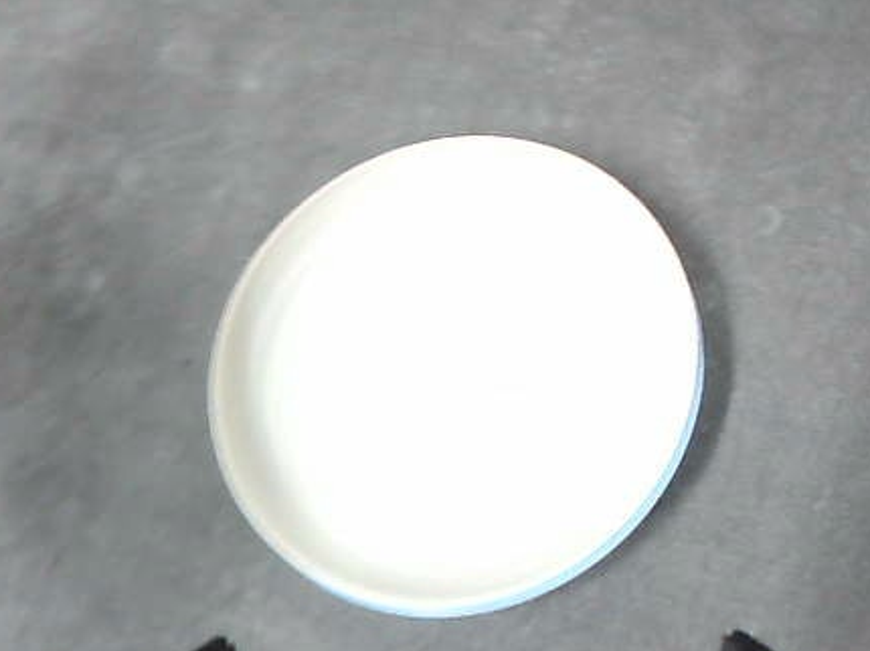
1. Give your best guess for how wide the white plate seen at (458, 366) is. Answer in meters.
Roughly 0.206 m.
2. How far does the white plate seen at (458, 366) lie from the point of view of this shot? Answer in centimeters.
Roughly 39.7 cm.
